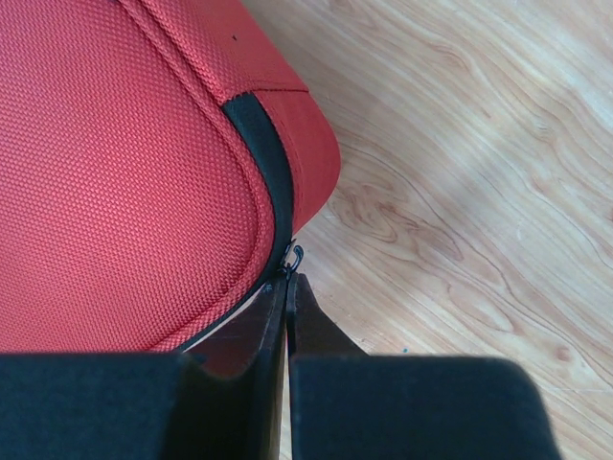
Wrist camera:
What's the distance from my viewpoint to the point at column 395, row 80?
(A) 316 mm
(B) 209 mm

(B)

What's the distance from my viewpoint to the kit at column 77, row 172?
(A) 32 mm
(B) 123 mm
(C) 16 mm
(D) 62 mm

(B)

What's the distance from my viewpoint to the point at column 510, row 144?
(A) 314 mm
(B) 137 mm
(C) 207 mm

(C)

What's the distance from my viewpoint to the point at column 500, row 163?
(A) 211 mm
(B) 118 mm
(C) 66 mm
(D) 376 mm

(A)

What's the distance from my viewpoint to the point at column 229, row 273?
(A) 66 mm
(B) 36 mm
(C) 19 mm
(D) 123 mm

(D)

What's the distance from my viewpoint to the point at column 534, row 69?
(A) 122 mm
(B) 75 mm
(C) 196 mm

(C)

